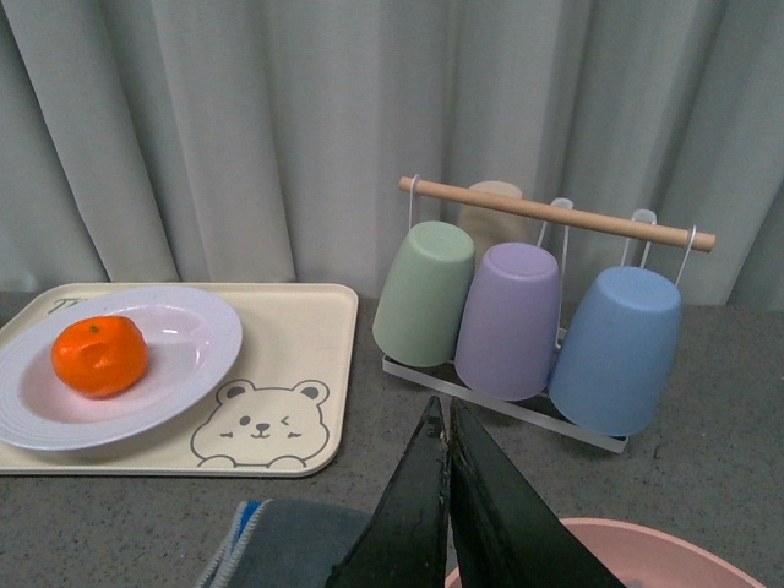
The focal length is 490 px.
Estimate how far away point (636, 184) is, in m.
0.516
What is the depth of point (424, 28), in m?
0.441
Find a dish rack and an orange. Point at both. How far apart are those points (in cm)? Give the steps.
Dish rack: pixel (641, 229), depth ≈ 36.9 cm
Orange: pixel (99, 354), depth ≈ 42.6 cm
Difference across the image ≈ 45.8 cm
Depth difference = 42.6 − 36.9 = 5.7 cm
Straight-line distance = √(difference across the image² + depth difference²) = √(45.8² + 5.7²) = 46.2 cm
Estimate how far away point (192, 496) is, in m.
0.370
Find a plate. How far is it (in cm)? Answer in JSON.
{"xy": [191, 330], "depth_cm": 52.5}
